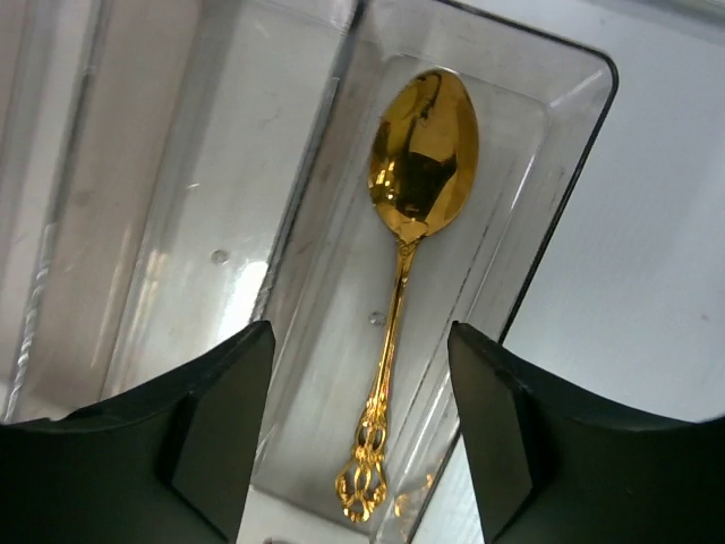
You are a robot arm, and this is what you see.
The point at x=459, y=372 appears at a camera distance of 0.135 m.
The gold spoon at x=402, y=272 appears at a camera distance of 0.197 m.
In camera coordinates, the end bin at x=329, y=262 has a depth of 0.204 m.
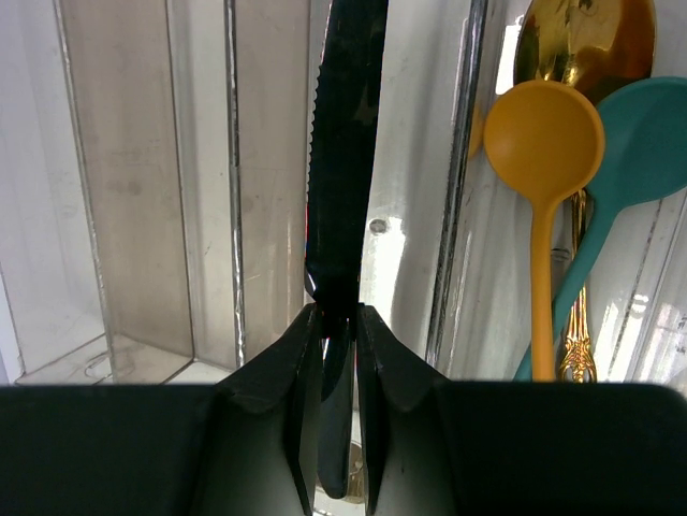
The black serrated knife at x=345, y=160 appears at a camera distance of 0.123 m.
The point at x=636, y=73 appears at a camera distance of 0.133 m.
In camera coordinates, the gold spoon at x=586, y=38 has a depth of 0.126 m.
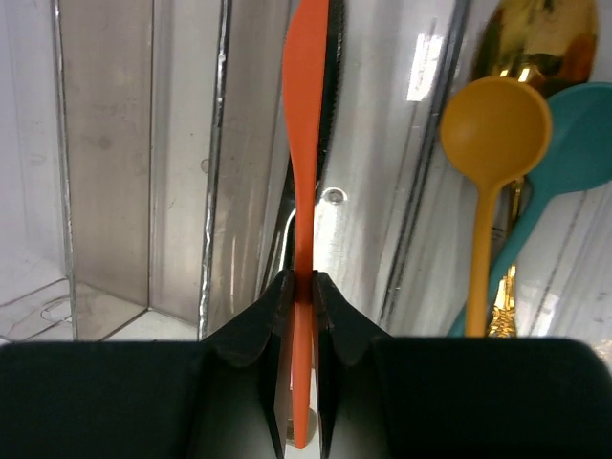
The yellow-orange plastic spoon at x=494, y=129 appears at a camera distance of 0.151 m.
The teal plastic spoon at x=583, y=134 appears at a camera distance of 0.142 m.
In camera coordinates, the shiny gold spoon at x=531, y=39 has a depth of 0.129 m.
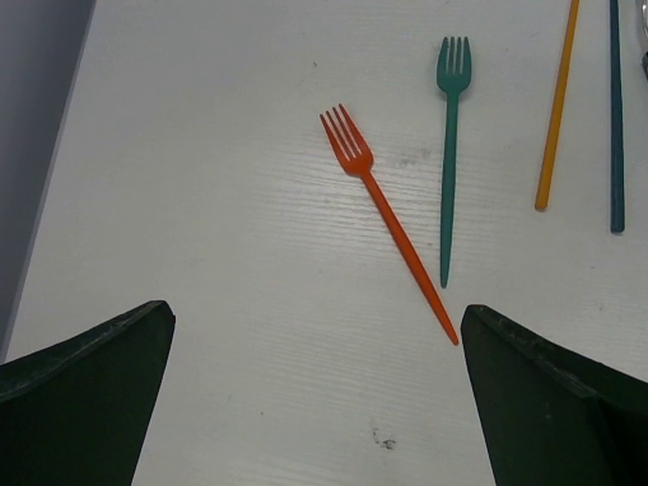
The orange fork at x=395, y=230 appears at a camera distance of 0.327 m.
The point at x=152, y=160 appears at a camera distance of 0.374 m.
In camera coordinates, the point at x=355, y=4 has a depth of 0.372 m.
